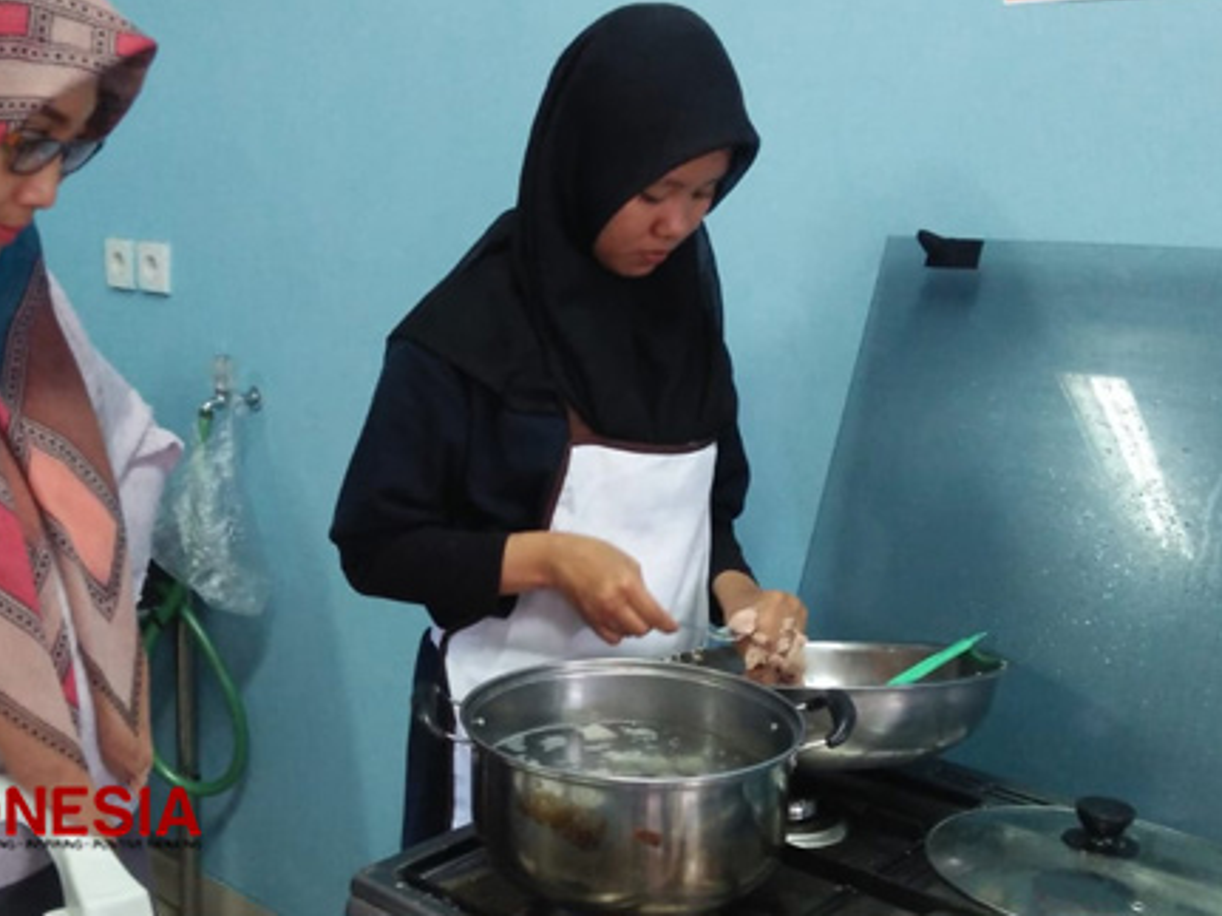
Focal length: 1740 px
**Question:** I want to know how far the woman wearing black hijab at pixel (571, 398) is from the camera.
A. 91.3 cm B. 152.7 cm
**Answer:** B

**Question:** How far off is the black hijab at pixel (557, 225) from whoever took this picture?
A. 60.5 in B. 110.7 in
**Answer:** A

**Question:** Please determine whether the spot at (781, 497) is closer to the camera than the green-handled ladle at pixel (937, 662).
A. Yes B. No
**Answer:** B

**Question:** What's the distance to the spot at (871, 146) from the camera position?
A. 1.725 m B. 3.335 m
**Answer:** A

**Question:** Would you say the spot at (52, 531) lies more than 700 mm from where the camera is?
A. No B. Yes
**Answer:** B

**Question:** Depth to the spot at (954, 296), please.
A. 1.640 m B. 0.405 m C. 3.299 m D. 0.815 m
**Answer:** A

